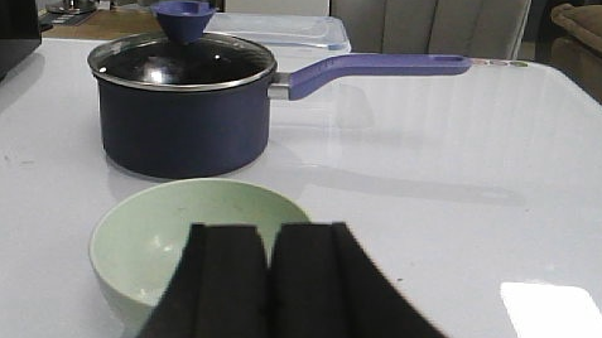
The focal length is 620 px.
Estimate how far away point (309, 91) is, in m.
0.590
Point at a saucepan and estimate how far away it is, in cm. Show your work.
Location: (186, 106)
Opposite edges: (99, 96), (470, 65)
Span in the image = sqrt((470 - 99)^2 + (96 - 65)^2) = 372 px
Physical span: about 33.7 cm
Distance from the camera = focal length * physical span / span in the image = 620 * 33.7 / 372 = 56.2 cm
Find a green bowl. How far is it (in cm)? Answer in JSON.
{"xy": [150, 228], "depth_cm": 42.3}
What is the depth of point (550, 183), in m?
0.571
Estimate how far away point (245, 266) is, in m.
0.100
